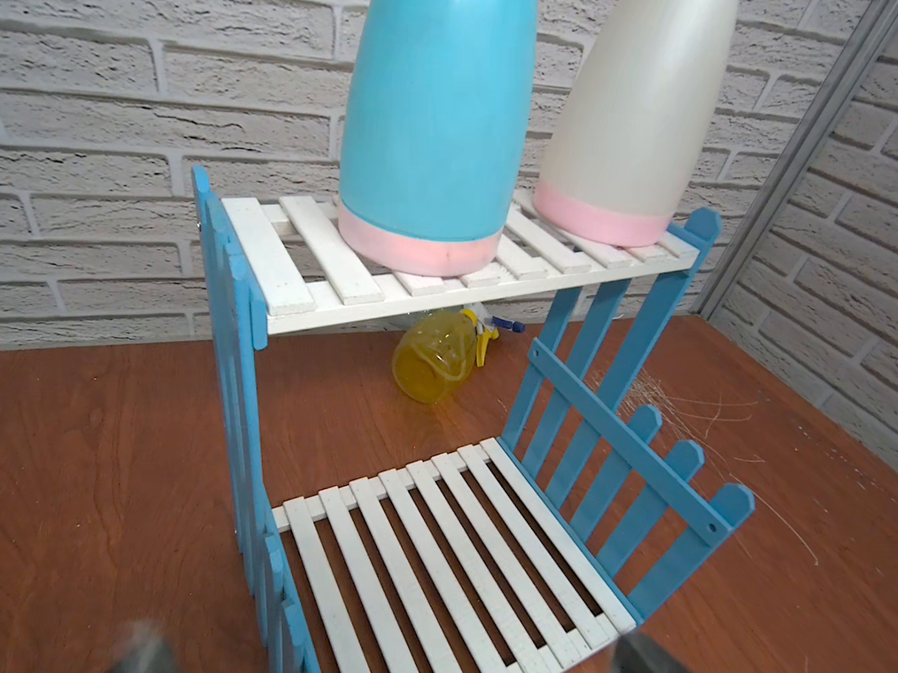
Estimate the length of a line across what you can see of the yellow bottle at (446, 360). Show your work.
Real size ≈ 8.8 cm
Edges: (409, 330), (468, 377)
Apparent size = √((468 - 409)² + (377 - 330)²) = 75 px
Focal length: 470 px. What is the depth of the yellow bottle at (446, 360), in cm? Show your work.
Distance from the camera = focal length · real size / apparent size = 470 · 8.8 / 75 = 55.1 cm
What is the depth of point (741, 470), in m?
0.583
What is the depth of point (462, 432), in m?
0.553
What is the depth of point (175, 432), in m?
0.489
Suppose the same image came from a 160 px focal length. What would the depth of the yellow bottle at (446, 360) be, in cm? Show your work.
Distance from the camera = focal length · real size / apparent size = 160 · 8.8 / 75 = 18.8 cm
